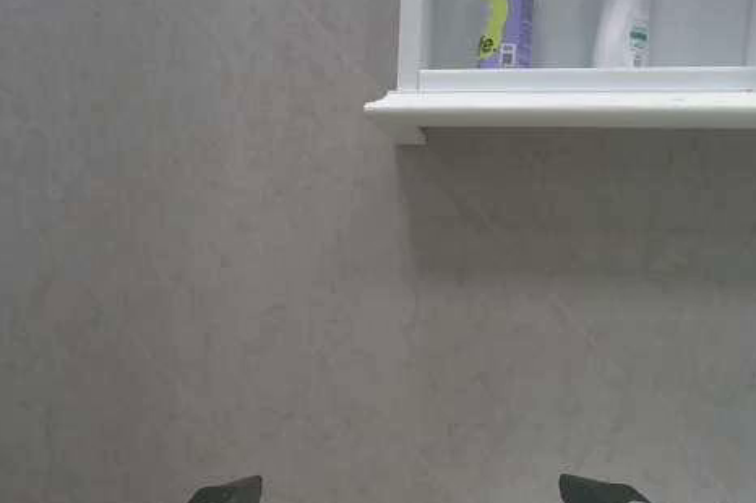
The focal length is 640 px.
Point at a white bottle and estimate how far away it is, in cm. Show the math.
Pixel: (623, 36)
Edge pixels: (604, 3), (649, 7)
Size in the image = sqrt((649 - 604)**2 + (7 - 3)**2) = 45 px
Physical size ~ 3.5 cm
Depth = focal length * physical size / size in the image = 640 * 3.5 / 45 = 49.8 cm
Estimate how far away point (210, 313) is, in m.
0.66
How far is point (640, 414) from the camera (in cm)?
58.8
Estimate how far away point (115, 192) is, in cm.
66.4
